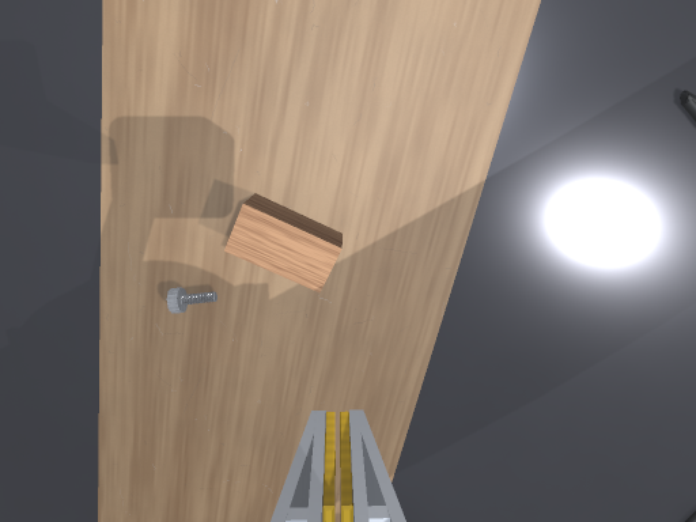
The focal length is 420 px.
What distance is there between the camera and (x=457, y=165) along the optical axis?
0.22 metres

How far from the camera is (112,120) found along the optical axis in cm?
21.4

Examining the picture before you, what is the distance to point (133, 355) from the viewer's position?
0.852ft

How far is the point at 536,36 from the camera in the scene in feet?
0.66

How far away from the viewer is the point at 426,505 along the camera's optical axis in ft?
0.99

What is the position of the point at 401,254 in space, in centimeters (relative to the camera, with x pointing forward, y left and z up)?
(23.8, -3.0, 0.3)

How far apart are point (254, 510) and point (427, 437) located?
13.7 cm

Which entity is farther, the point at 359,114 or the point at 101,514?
the point at 101,514

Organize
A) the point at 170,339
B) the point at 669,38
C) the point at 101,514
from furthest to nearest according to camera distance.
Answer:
the point at 101,514 → the point at 170,339 → the point at 669,38

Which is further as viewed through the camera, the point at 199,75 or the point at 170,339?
the point at 170,339

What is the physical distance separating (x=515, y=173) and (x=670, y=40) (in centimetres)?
9.2

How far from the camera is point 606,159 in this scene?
0.22 metres

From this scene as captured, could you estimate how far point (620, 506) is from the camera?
302 mm

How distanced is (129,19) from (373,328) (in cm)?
20.2

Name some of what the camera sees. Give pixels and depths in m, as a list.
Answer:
- bolt (185,299): 0.237 m
- block (284,242): 0.207 m

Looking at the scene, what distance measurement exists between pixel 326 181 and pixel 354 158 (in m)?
0.02

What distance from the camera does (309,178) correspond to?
22.4cm

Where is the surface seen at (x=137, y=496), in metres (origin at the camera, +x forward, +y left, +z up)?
(0.298, 0.149, -0.167)
